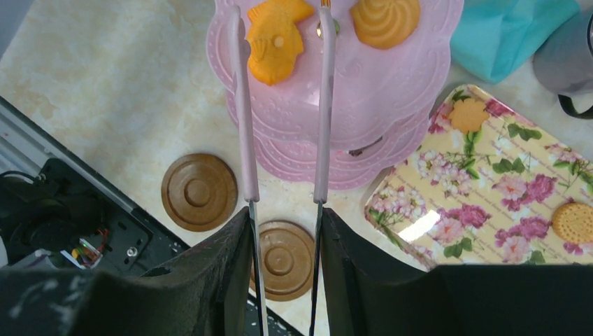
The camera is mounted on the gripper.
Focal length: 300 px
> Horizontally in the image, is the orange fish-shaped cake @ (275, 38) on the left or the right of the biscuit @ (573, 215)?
left
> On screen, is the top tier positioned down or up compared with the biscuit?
up
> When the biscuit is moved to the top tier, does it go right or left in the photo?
left
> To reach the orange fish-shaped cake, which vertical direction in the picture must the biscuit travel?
up
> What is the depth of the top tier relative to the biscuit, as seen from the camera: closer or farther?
closer
